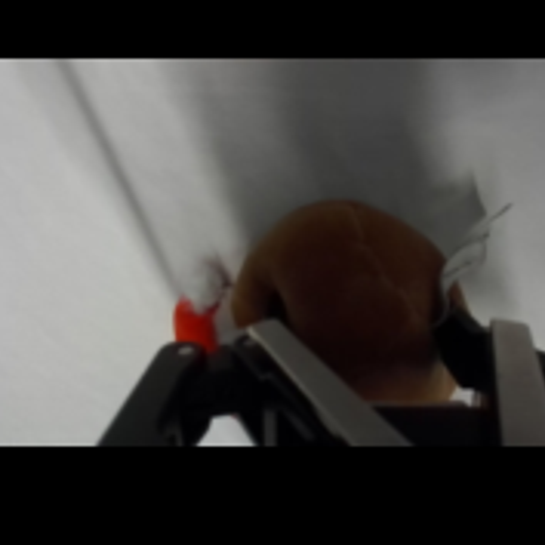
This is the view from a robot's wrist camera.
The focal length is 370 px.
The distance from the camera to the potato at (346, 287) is 12.3 cm.
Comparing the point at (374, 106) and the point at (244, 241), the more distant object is the point at (244, 241).
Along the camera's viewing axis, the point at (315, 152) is 16.6 cm out.
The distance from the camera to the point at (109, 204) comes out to 18.5 cm.
